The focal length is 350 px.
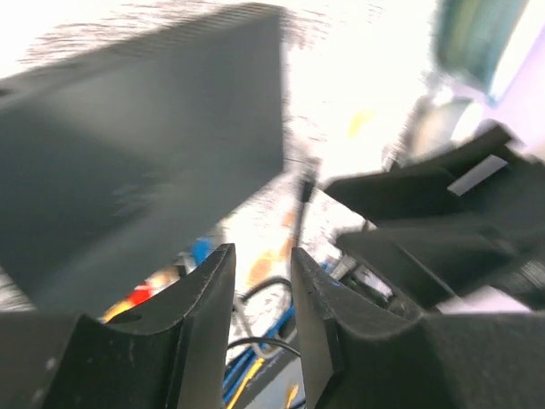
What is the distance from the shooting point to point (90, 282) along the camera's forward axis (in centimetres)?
14.4

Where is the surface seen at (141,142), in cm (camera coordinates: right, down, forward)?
(-5.1, -2.4, 13.5)

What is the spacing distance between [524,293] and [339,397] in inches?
8.67

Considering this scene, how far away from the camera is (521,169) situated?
0.713 ft

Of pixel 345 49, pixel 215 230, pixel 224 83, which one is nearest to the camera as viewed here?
pixel 224 83

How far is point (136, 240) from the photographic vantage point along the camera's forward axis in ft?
0.507

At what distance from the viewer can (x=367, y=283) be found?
55.6 centimetres

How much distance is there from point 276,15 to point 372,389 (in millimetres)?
165

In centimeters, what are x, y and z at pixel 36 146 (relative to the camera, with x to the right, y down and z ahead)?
(-7.3, -1.8, 10.6)

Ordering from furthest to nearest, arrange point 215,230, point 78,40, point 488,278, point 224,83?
point 215,230 → point 488,278 → point 224,83 → point 78,40

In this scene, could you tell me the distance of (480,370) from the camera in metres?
0.030

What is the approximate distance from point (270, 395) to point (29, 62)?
0.520 metres

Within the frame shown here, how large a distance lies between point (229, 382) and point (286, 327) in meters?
0.092

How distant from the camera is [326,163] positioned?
1.094ft

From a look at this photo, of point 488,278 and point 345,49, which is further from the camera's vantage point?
point 345,49

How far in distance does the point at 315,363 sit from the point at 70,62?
0.406 ft

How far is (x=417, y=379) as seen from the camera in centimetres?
3.3

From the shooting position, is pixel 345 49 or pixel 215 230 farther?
pixel 345 49

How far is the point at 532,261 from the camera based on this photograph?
0.600 ft

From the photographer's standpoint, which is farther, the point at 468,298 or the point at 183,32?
the point at 468,298

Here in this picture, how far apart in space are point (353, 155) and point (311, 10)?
0.179 meters

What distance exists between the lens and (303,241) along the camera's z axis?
0.365 metres

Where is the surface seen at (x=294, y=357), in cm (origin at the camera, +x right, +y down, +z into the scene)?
(3.4, 23.1, 52.2)
